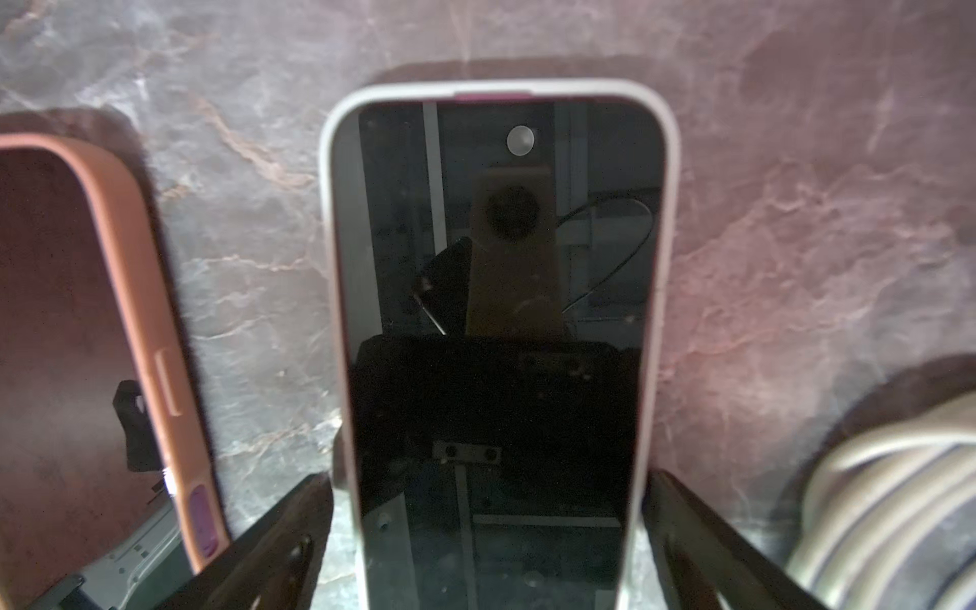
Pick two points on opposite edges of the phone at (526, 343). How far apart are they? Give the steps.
Actual span ~ 8.1 cm
Edges: (335, 345), (659, 343)
Apparent span = sqrt((659 - 335)**2 + (345 - 343)**2) = 324 px
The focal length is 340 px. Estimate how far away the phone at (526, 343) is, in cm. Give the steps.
Distance from the camera = focal length * actual span / apparent span = 340 * 8.1 / 324 = 8.5 cm
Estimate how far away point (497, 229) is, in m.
0.08
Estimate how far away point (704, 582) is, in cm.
7.3
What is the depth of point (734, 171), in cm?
7.9
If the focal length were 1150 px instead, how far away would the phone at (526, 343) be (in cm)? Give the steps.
Distance from the camera = focal length * actual span / apparent span = 1150 * 8.1 / 324 = 28.8 cm
